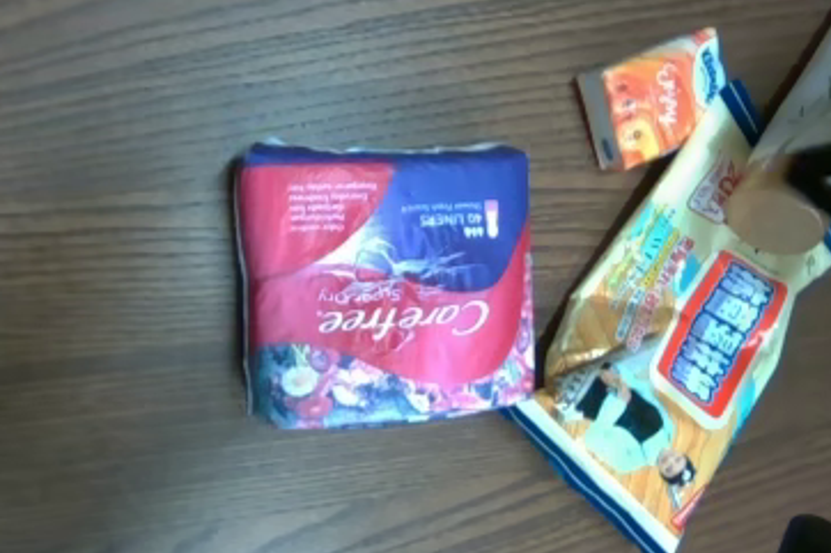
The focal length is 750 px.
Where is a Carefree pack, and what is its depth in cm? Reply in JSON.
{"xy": [384, 290], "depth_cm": 31.9}
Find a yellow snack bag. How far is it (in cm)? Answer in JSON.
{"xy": [687, 338], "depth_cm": 39.1}
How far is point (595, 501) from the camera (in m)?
0.389
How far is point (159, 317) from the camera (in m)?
0.353
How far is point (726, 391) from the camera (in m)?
0.388
